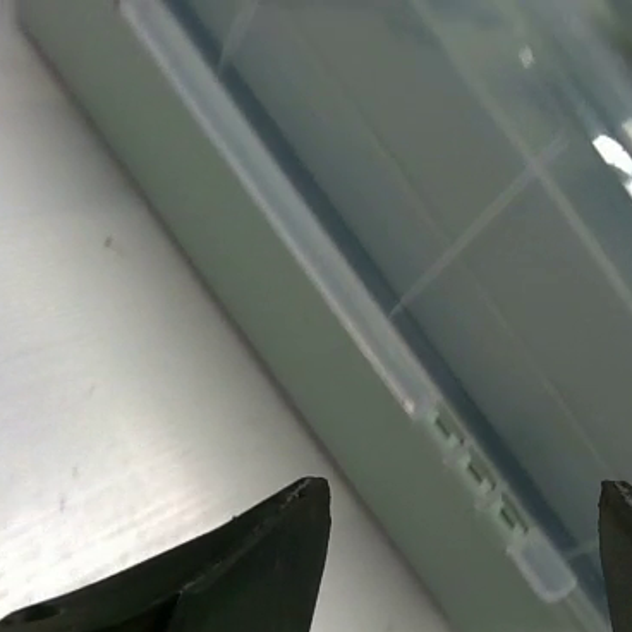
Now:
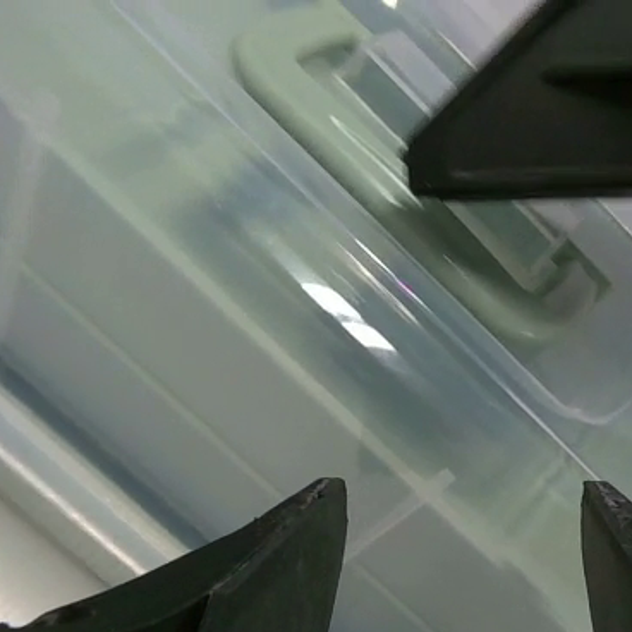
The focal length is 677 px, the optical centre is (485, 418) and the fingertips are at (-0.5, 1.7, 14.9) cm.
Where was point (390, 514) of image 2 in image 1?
[505, 192]
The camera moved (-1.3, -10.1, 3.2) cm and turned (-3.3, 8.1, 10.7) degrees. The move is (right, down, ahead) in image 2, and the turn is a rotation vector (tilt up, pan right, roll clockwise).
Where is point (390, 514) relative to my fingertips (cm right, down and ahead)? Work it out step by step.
Same point in image 1: (505, 192)
Lens distortion: small
Without the rotation = (505, 192) rotated by (3.3, -8.1, -10.7) degrees = (361, 155)
Disparity in y = 155 − 514 = -359 px
Pixels from centre = 155 − 418 = -263 px
Depth = (focal length × move down − pixels from centre × move ahead) / disparity = (677 × (-10.1) − (-263) × 3.2) / (-359) = (-6837.7 − (-841.6)) / (-359) = -5996.1 / (-359) = 16.7 cm
Right of the camera = (x − centre x) × depth / focal length = (390 − 485) × 16.7 / 677 = -2.3 cm
Down from the camera = (y − centre y) × depth / focal length = (514 − 418) × 16.7 / 677 = 2.4 cm
From the fingertips = (right, down, depth) − fingertips = (-2.3, 2.4, 16.7) − (-0.5, 1.7, 14.9) = (-1.8, 0.7, 1.8) cm
Between the fingers? maybe
